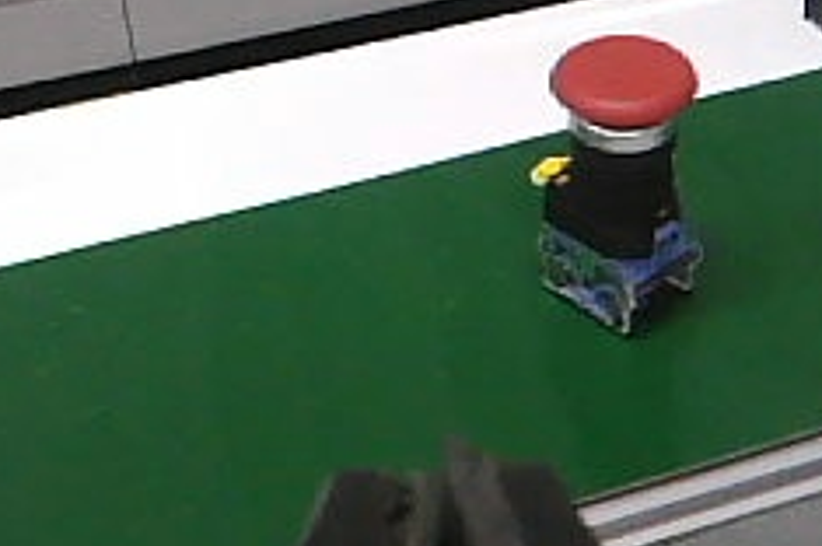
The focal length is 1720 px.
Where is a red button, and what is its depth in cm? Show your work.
Position in the image: (624, 82)
Endpoints: (550, 82), (697, 82)
Size in the image = 697 - 550 = 147 px
True size ≈ 3.7 cm
Distance = focal length · true size / size in the image = 1720 · 3.7 / 147 = 43.3 cm
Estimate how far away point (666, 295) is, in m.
0.48
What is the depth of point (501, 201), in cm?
52.4
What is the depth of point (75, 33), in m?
0.70
